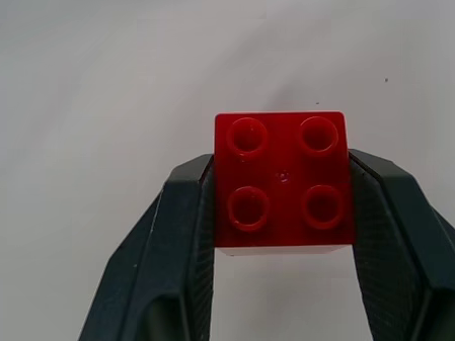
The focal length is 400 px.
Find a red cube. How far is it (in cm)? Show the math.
Position in the image: (283, 188)
Endpoints: (282, 112), (284, 245)
Apparent span = √((284 − 282)² + (245 − 112)²) = 133 px
True span ≈ 2.9 cm
Depth = focal length × true span / apparent span = 400 × 2.9 / 133 = 8.7 cm
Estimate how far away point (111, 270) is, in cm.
6.2
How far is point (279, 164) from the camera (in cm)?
9.0
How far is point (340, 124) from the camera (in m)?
0.092
